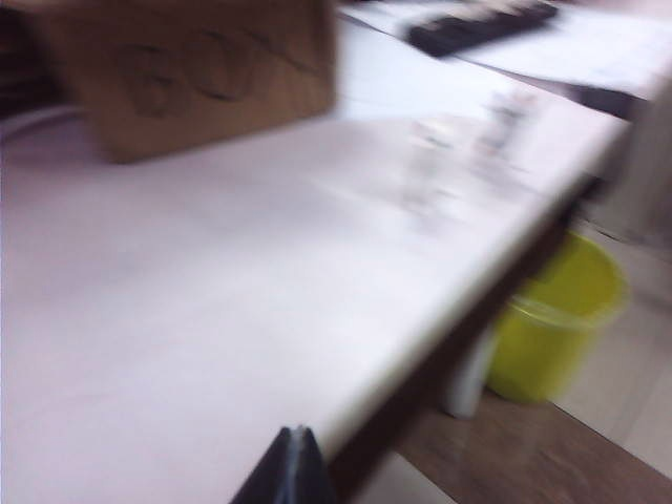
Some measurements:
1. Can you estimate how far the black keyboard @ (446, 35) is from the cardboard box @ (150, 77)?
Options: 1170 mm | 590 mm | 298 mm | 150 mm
298 mm
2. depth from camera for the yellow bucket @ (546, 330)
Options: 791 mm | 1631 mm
791 mm
